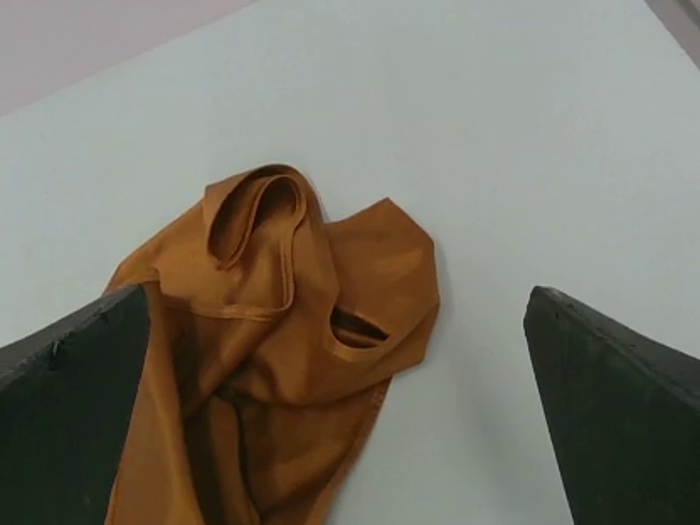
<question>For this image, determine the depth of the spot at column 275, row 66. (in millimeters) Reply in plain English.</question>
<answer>The camera sees the spot at column 275, row 66 at a depth of 534 millimeters.</answer>
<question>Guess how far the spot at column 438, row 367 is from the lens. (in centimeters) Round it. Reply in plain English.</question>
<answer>The camera is separated from the spot at column 438, row 367 by 37 centimeters.</answer>
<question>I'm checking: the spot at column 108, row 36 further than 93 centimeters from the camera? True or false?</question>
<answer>False.</answer>
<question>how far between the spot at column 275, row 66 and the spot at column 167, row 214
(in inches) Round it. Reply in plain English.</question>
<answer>The spot at column 275, row 66 and the spot at column 167, row 214 are 6 inches apart.</answer>
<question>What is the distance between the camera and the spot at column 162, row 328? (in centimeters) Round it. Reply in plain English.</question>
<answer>Looking through the camera, the spot at column 162, row 328 is about 35 centimeters away.</answer>
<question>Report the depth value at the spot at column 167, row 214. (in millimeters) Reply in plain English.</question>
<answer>Seen from the camera, the spot at column 167, row 214 lies at a depth of 492 millimeters.</answer>
